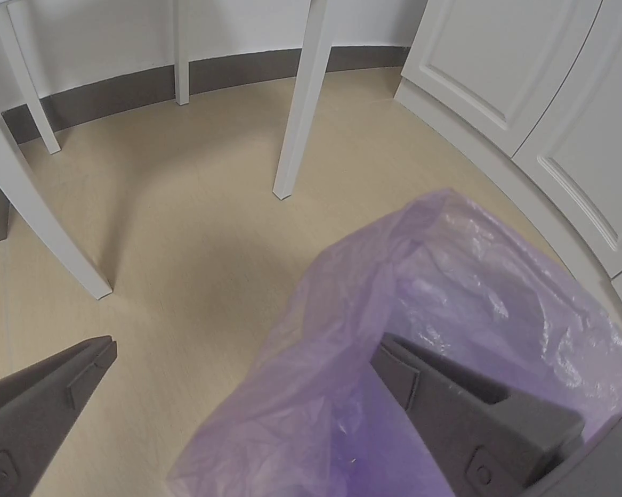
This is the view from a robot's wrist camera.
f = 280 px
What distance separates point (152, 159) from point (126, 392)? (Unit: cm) Best guess: 40.9 cm.
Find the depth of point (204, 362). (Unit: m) 0.316 m.
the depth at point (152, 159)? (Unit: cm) Point (152, 159) sits about 45.0 cm away.
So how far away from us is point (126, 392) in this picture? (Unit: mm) 265 mm.
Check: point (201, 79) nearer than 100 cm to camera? yep
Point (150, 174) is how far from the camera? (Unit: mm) It's about 431 mm away.
